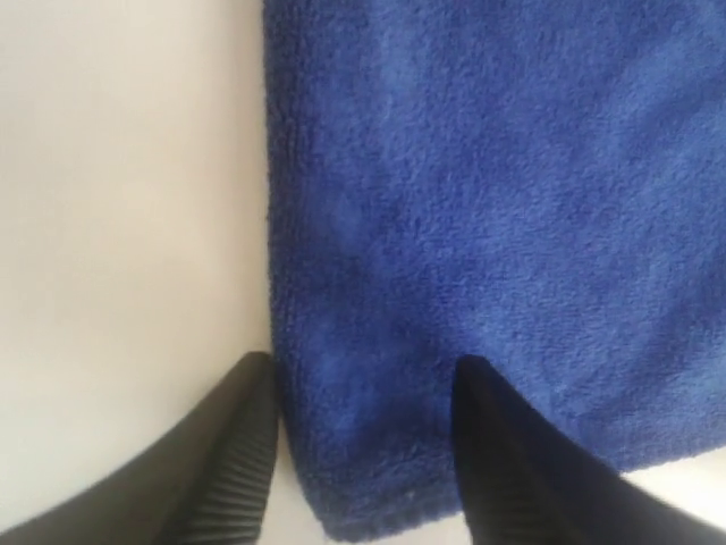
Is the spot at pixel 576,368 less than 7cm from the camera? No
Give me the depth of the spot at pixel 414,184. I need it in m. 0.126m.
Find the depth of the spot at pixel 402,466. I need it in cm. Estimated at 13.1cm.
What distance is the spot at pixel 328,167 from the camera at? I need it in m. Its depth is about 0.118m.
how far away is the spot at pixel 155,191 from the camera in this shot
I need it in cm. I'd say 11.4cm.
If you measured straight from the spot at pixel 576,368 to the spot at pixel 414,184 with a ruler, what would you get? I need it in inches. Around 2.6in, point to point.
